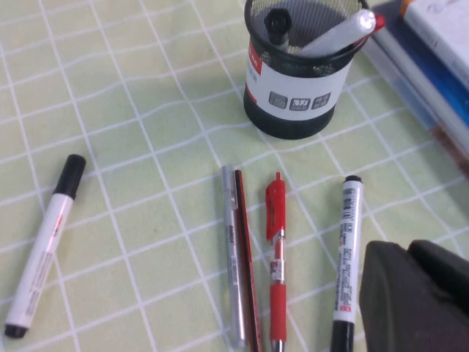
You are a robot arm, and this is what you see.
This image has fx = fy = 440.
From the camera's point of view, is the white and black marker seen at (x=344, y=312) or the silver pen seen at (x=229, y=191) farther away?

silver pen

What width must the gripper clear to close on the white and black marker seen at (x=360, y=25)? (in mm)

15

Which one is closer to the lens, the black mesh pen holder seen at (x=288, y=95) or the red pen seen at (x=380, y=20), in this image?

red pen

